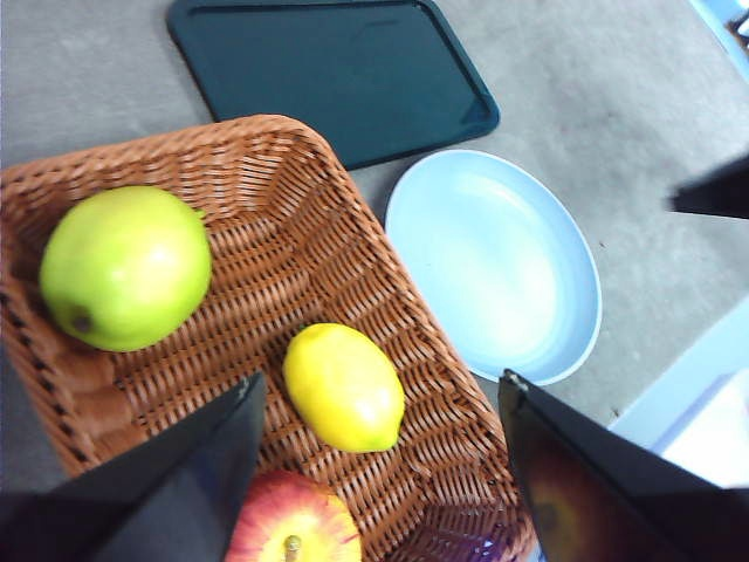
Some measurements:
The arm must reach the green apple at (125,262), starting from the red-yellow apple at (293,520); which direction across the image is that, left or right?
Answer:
left
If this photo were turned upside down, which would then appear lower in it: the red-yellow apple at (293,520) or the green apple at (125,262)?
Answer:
the green apple
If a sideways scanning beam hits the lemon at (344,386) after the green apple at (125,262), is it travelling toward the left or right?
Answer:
right
